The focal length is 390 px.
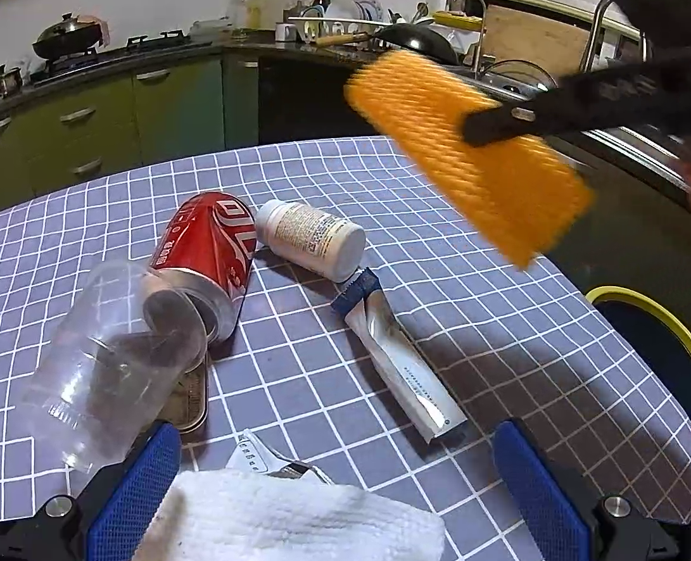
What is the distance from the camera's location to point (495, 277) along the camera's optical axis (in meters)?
0.339

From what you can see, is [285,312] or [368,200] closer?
[285,312]

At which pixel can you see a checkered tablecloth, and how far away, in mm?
[463, 306], 302 mm

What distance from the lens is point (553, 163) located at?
170mm

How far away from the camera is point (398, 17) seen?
1304 mm

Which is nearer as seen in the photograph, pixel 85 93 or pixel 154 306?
pixel 154 306

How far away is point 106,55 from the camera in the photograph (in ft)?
4.095

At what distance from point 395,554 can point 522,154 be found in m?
0.199

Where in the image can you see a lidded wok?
(68, 32)

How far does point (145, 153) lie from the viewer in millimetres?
1405

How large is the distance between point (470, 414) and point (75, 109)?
1.566 m

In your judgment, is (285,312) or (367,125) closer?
(285,312)

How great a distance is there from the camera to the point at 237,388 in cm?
22.3

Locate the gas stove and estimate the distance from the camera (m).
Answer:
(127, 50), 1.295 m

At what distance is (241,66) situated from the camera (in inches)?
53.13

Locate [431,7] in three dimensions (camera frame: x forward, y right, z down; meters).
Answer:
(1.267, 0.351, -1.112)

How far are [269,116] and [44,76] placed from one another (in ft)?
3.257

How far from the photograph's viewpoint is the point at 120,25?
137.5 cm

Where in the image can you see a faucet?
(599, 25)

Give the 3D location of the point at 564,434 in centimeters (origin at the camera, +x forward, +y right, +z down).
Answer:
(21.3, 14.6, 9.7)

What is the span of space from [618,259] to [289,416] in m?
0.789
